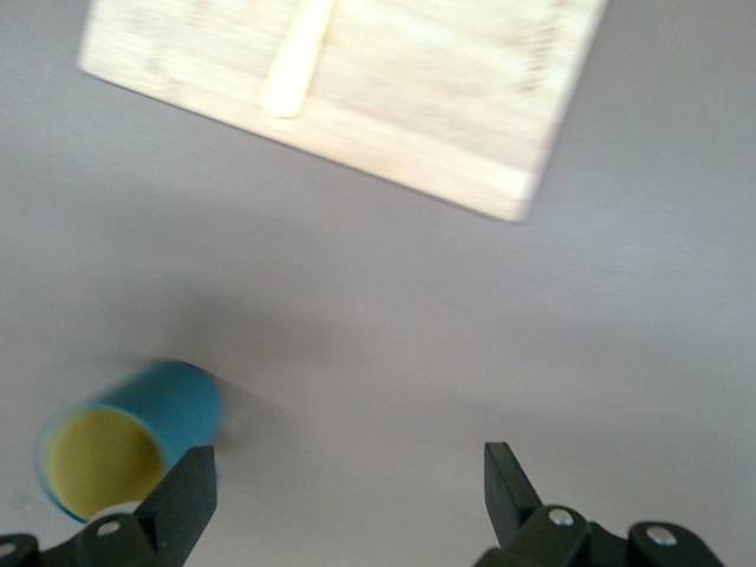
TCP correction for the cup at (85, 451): left 0.181 meters, down 0.064 meters
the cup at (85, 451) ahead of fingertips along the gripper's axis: 0.127 meters
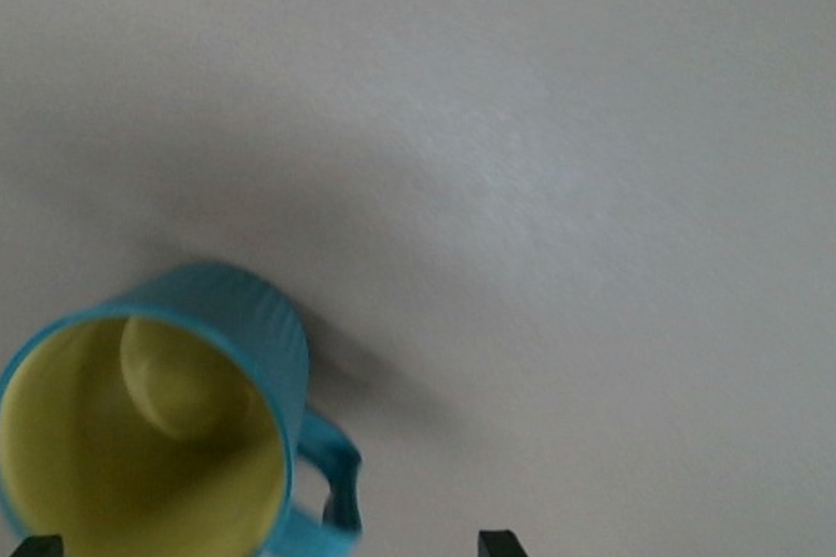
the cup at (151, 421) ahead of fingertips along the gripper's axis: 0.112 meters
